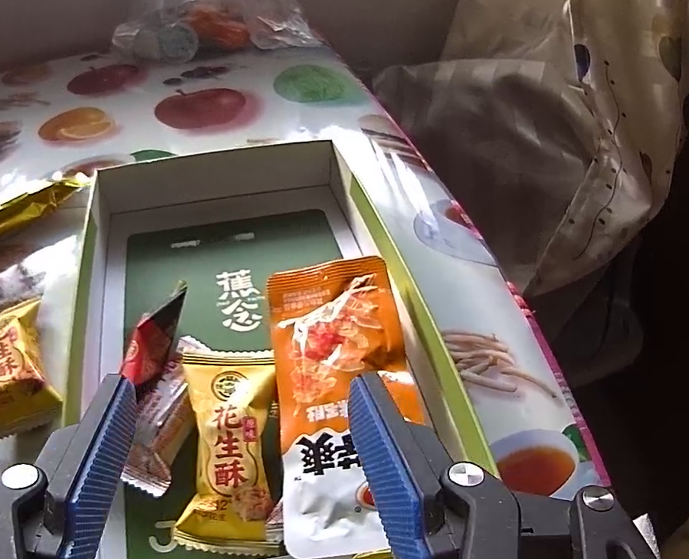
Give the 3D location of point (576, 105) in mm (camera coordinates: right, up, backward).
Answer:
(304, 209, -517)

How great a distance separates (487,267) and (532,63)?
41.1cm

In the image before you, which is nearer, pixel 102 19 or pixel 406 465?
pixel 406 465

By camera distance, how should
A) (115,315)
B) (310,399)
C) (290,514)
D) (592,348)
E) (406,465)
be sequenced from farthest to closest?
(592,348) → (115,315) → (310,399) → (290,514) → (406,465)

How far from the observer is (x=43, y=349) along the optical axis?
0.660 ft

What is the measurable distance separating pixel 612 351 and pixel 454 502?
68.7cm

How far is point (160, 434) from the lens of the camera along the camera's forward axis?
6.42 inches

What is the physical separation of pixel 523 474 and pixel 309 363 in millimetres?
107

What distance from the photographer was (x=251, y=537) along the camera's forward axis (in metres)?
0.151

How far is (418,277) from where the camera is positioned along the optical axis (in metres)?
0.255

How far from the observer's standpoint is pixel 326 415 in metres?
0.167

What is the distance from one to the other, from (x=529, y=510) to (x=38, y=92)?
22.06 inches

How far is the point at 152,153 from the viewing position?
32.9cm

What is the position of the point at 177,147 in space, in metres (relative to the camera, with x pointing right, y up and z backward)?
(-0.126, 0.103, -0.336)

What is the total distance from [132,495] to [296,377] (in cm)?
8.2

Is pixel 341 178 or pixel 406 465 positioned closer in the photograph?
pixel 406 465

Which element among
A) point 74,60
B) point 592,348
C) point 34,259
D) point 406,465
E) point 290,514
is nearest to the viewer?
point 406,465

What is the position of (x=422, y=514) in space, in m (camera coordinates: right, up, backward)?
(0.015, -0.041, -0.075)

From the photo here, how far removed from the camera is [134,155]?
0.326 meters

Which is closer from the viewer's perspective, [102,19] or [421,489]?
[421,489]

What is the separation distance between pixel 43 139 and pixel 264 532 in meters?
0.371

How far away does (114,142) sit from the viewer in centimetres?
34.0

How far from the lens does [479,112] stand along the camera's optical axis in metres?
0.558
